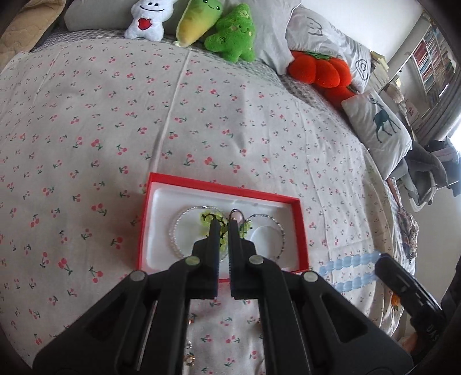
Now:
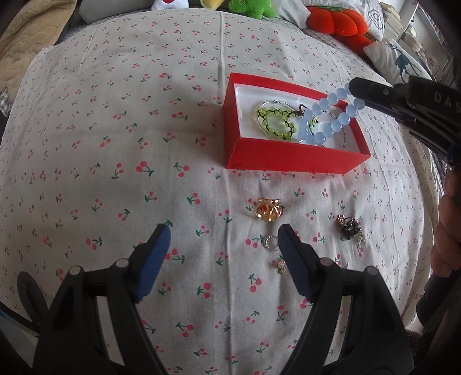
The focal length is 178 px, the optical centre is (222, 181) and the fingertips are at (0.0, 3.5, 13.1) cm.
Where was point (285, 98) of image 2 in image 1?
[216, 201]
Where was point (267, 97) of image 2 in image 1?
[194, 201]
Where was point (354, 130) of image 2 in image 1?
[298, 226]
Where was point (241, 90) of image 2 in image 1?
[163, 192]
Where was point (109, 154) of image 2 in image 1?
[36, 238]
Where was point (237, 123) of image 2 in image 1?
[143, 250]
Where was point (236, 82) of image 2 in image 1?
[157, 180]
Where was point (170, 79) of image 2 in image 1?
[100, 151]
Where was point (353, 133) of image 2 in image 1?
[295, 230]
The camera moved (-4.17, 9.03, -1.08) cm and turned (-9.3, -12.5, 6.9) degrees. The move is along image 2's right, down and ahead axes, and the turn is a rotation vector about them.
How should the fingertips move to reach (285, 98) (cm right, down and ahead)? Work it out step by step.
Match in image 1: (216, 201)
Lens distortion: too large to triangulate
Depth by eye ≈ 18.8 cm
Right of the camera ≈ 7.5 cm
Down from the camera ≈ -10.1 cm
Offset = (right, down, depth) - fingertips = (7.5, -10.1, 18.8) - (0.0, 3.5, 13.1) = (7.5, -13.6, 5.7) cm
Would the fingertips close on that exact spot? no
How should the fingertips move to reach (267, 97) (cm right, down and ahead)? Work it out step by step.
Match in image 1: (194, 201)
Lens distortion: too large to triangulate
Depth by eye ≈ 18.4 cm
Right of the camera ≈ 5.1 cm
Down from the camera ≈ -9.6 cm
Offset = (right, down, depth) - fingertips = (5.1, -9.6, 18.4) - (0.0, 3.5, 13.1) = (5.1, -13.1, 5.3) cm
Would the fingertips close on that exact spot? no
